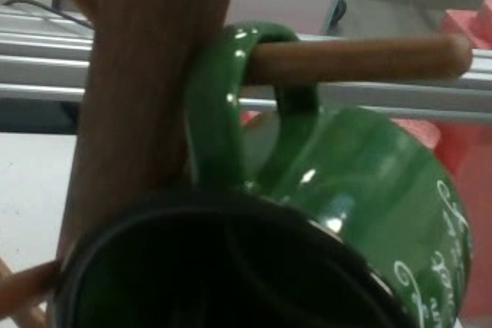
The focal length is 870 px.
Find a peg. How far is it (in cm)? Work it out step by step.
Location: (364, 61)
Endpoints: (247, 65), (471, 56)
Apparent span = sqrt((471 - 247)^2 + (65 - 56)^2) = 224 px
True span ≈ 4.9 cm
Depth = focal length * true span / apparent span = 870 * 4.9 / 224 = 19.0 cm
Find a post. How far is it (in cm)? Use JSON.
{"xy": [148, 46], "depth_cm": 19.5}
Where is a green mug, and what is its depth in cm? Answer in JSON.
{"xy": [364, 203], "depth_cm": 18.9}
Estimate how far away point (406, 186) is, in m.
0.21
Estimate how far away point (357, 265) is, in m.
0.17
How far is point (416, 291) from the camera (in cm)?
18.5
